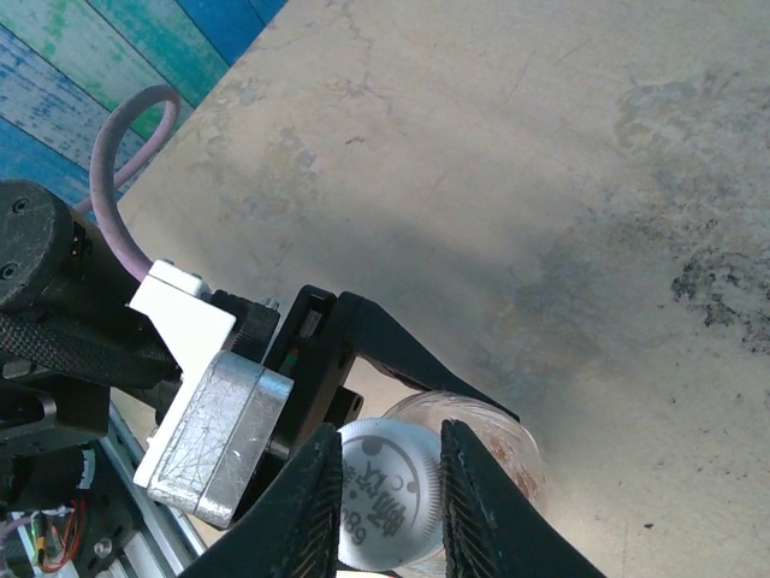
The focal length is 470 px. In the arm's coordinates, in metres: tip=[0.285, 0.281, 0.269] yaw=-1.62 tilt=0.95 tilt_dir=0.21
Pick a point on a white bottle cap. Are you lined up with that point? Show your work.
White bottle cap: pixel (388, 499)
Spot straight below the gripper: (401, 449)
Gap right in the picture ≈ -0.004 m
Gap up in the picture ≈ -0.009 m
Picture right, in the arm's axes = (cos(yaw), sin(yaw)) = (cos(-1.62), sin(-1.62)) = (-0.049, -0.999)
Picture up, in the arm's axes = (-sin(yaw), cos(yaw)) = (0.999, -0.049)
Move = gap right × picture right + gap up × picture up = -0.004 × (-0.049, -0.999) + (-0.009) × (0.999, -0.049) = (-0.009, 0.004) m
Goal = tip + move = (0.285, 0.281) + (-0.009, 0.004) = (0.276, 0.285) m
Length of the move = √((-0.009)² + 0.004²) = 0.010 m
Lined up (within 0.02 m)? 0.010 < 0.02, so yes
